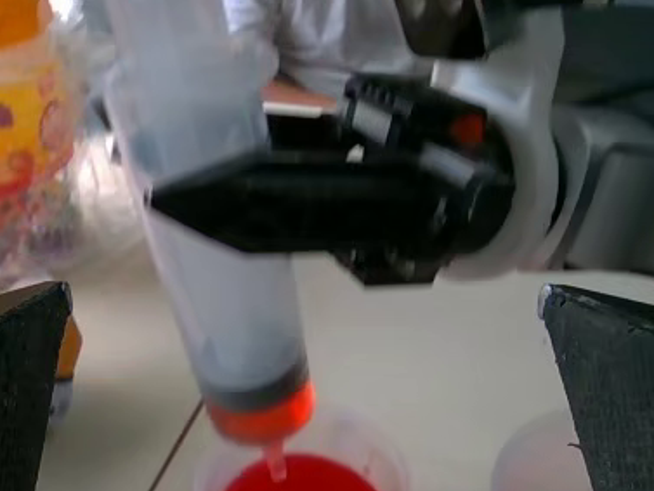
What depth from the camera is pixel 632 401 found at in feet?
0.276

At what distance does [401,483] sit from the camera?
0.248 metres

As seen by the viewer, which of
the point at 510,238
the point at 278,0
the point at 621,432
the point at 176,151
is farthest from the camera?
the point at 278,0

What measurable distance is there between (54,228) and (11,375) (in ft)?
1.390

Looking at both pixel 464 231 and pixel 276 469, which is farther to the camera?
pixel 276 469

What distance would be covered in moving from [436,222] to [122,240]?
0.369 metres

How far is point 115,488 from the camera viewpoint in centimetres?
33.3

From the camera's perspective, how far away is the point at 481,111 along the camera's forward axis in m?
0.204

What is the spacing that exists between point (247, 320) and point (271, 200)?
0.045 m

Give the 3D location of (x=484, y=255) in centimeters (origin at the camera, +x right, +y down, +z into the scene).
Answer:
(4.9, 0.3, 22.0)

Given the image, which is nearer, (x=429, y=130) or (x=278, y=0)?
(x=429, y=130)

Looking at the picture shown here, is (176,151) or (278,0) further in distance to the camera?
(278,0)

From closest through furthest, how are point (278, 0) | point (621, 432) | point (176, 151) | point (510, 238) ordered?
1. point (621, 432)
2. point (176, 151)
3. point (510, 238)
4. point (278, 0)

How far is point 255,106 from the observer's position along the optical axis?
0.183m

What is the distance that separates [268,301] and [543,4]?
112 mm

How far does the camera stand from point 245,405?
8.71 inches

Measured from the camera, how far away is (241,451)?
0.845 feet

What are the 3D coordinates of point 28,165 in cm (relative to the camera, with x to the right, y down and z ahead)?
(-19.5, -5.3, 42.9)

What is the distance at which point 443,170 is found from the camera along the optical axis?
190mm

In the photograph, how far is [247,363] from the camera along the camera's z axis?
214mm

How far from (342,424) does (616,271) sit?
0.374 feet

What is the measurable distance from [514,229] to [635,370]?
0.137 meters

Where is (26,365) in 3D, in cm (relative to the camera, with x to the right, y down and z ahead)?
(-3.6, 1.5, 7.9)
